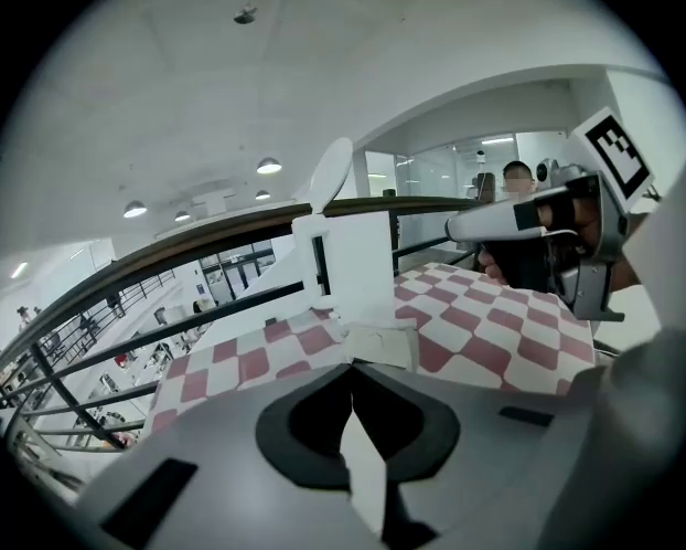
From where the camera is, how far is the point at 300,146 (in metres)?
3.74

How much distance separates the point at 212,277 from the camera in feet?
17.09

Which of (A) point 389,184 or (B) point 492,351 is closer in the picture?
(B) point 492,351

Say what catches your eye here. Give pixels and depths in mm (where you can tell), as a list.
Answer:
- tea bag (381, 348)
- kettle (354, 270): 297 mm

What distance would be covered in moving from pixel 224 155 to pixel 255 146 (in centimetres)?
80.7

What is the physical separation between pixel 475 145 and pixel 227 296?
851.0 cm

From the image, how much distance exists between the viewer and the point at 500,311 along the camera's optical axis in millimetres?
297

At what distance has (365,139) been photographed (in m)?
2.14

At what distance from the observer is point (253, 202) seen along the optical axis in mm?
5107

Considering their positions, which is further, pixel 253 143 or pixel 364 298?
pixel 253 143

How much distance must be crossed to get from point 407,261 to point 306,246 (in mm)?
3233

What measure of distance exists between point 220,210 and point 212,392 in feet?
20.14

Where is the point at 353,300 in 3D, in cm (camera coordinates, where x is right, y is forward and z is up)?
(2.0, 31.7, -5.0)

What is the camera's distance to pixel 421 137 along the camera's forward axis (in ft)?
7.80

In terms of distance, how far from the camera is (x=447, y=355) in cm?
23.9

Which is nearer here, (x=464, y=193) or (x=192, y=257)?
(x=192, y=257)

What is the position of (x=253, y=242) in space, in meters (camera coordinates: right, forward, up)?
(-0.238, 0.407, 0.087)

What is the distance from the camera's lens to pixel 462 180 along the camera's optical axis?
113.77 inches
